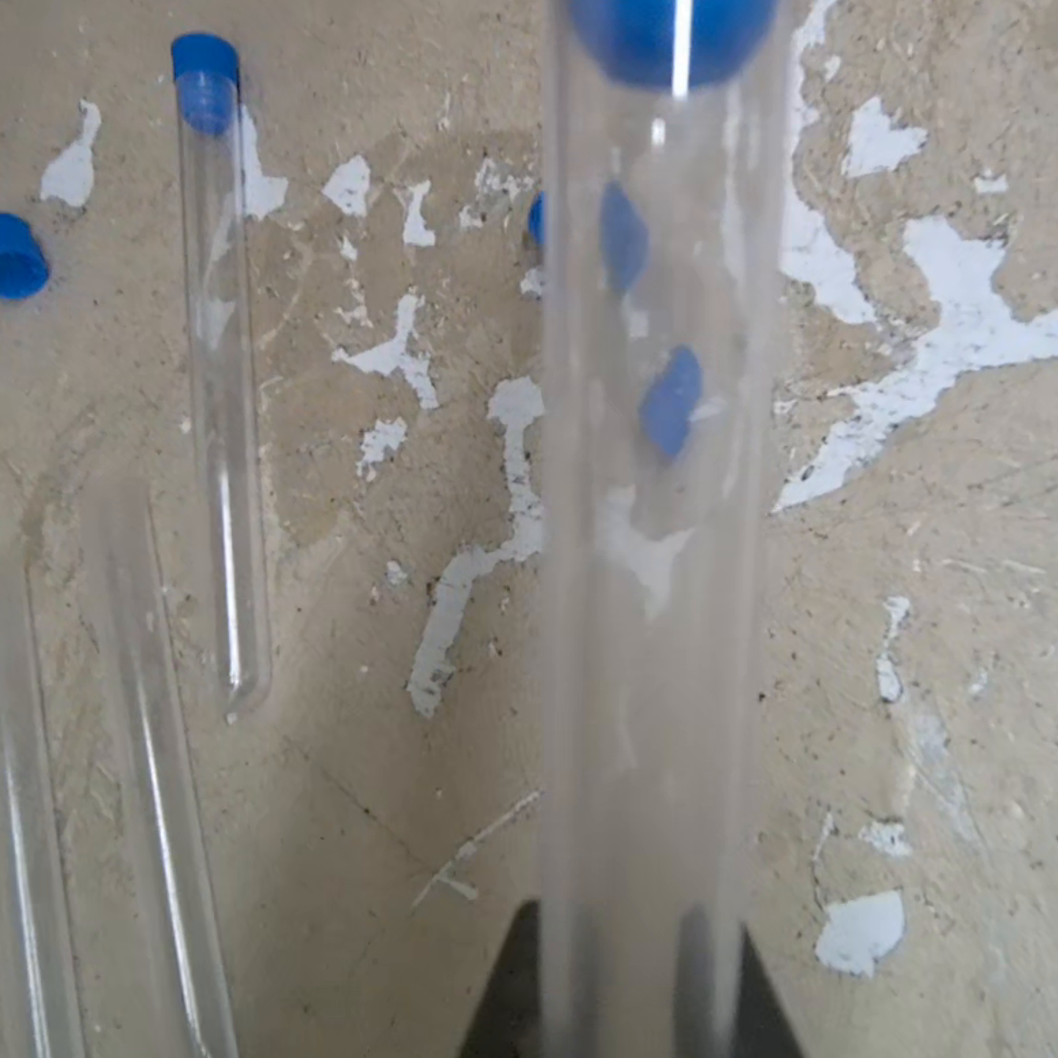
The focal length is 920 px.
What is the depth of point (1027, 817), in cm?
15.9
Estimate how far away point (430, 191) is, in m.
0.223
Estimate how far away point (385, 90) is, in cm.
23.3
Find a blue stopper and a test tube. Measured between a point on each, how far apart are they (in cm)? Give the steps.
Blue stopper: pixel (6, 250), depth ≈ 25.1 cm
Test tube: pixel (206, 62), depth ≈ 23.8 cm
Gap in the image plane ≈ 7.4 cm
Depth gap = 25.1 − 23.8 = 1.3 cm
Straight-line distance = √(gap in the image plane² + depth gap²) = √(7.4² + 1.3²) = 7.5 cm
